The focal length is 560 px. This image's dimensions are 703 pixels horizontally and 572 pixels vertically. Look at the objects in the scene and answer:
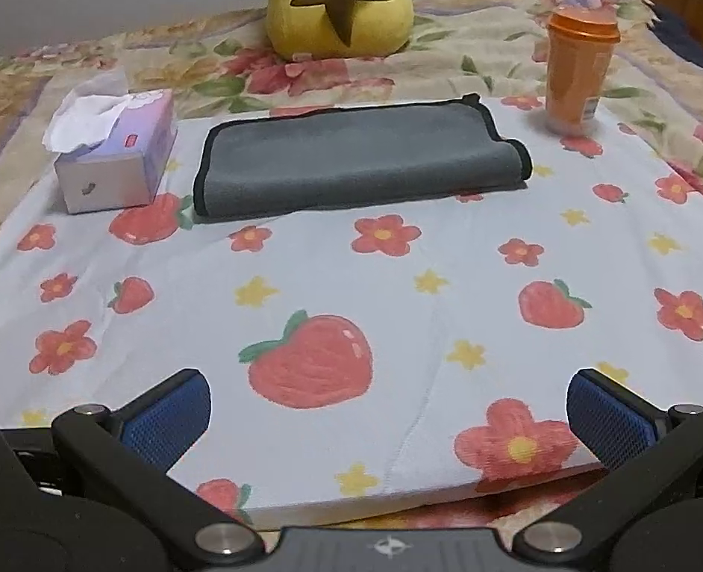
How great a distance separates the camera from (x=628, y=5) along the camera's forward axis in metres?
0.991

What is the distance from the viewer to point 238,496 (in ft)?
0.904

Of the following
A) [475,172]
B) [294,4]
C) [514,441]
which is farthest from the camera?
[294,4]

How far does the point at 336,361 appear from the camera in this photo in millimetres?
344

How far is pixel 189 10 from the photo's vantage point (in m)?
1.618

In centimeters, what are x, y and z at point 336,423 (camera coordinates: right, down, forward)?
(-0.9, 7.8, 30.9)

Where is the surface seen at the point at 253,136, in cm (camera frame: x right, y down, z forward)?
(-10.4, -15.5, 56.1)

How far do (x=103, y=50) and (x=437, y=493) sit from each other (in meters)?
0.995

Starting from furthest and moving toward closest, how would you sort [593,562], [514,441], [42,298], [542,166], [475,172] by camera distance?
[542,166] > [475,172] > [42,298] > [514,441] > [593,562]

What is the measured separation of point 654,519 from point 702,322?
0.361 m

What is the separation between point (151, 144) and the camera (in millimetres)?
481

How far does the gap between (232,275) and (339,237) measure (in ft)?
0.300

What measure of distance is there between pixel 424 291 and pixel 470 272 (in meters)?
0.041

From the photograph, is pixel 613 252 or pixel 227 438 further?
pixel 613 252

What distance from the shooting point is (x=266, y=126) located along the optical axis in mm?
583

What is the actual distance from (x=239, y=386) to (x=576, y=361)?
21.2 cm

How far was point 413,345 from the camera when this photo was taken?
1.154 feet

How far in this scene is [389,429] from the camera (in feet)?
1.001

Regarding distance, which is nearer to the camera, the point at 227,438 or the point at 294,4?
the point at 227,438

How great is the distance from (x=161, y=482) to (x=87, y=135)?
0.475 meters

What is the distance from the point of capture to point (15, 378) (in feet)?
1.084

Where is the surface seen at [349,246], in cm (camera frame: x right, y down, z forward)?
(-0.1, -3.1, 43.1)

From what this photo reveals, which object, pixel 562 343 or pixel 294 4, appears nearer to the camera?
pixel 562 343
